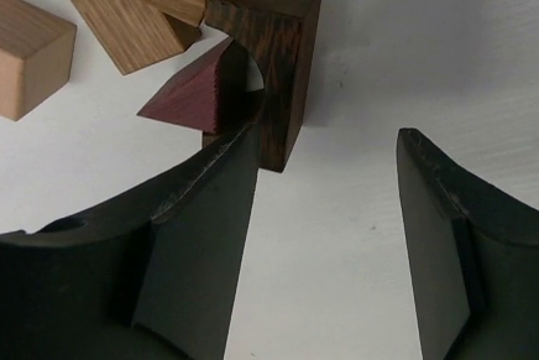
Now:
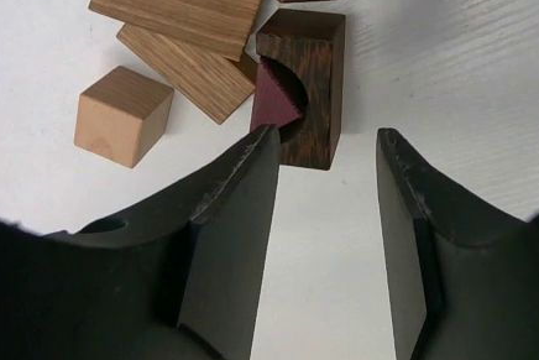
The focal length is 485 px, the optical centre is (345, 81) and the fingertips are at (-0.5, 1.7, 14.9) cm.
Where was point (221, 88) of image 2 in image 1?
[139, 36]
